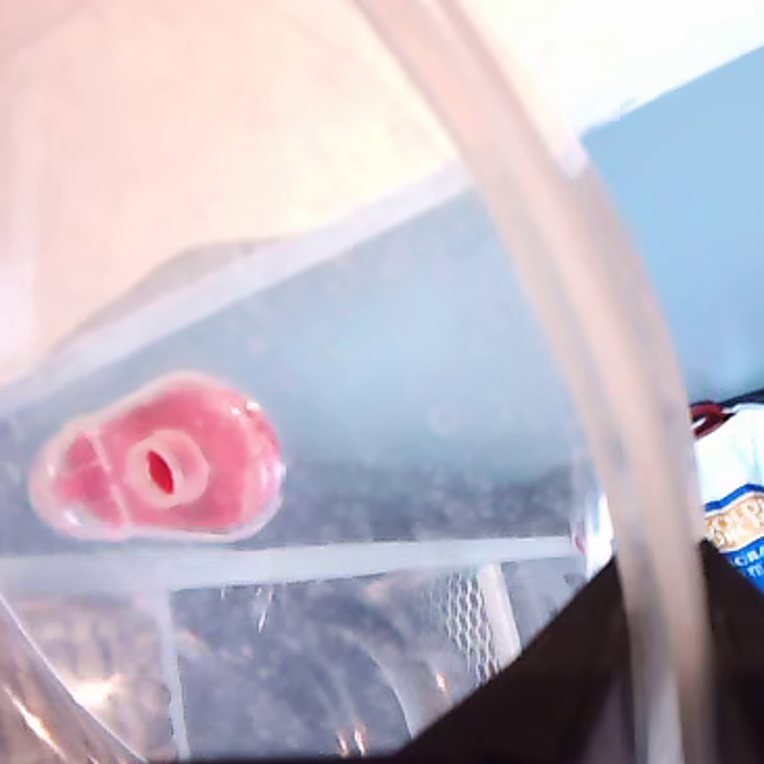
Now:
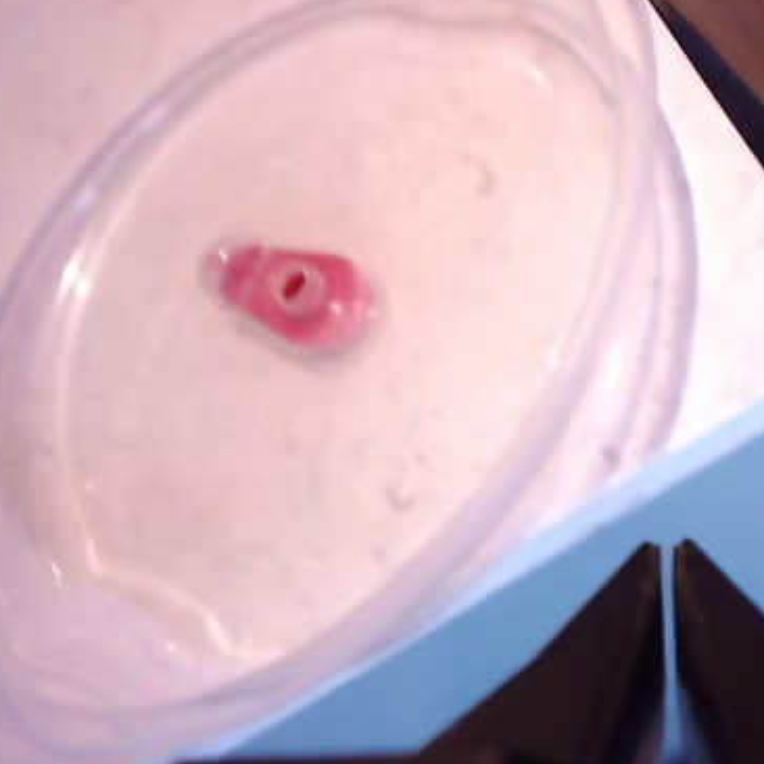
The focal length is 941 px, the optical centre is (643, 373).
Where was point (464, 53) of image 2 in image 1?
out of view
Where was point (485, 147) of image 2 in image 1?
out of view
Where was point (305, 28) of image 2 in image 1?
out of view
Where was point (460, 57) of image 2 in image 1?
out of view
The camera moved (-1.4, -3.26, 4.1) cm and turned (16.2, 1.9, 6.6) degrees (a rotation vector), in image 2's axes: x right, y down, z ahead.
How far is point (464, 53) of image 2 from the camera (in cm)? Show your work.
Match in image 1: out of view, so can't triangulate
Estimated depth: about 32.0 cm
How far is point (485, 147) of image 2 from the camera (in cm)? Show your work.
Match in image 1: out of view, so can't triangulate
Estimated depth: about 30.1 cm
